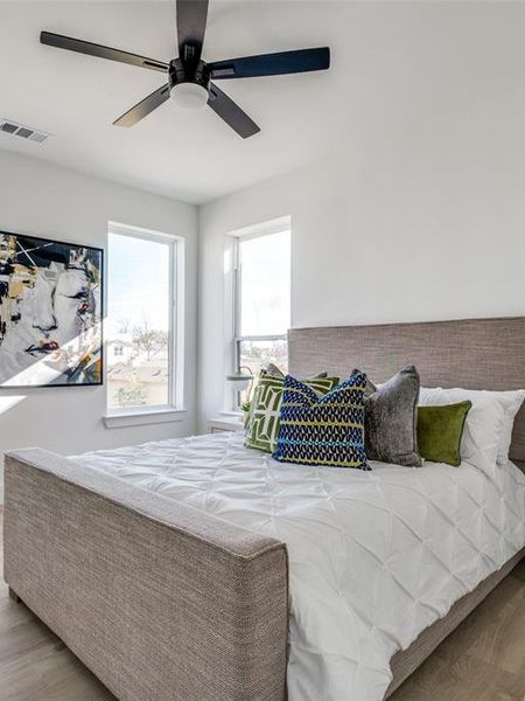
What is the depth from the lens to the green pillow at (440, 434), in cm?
228.5
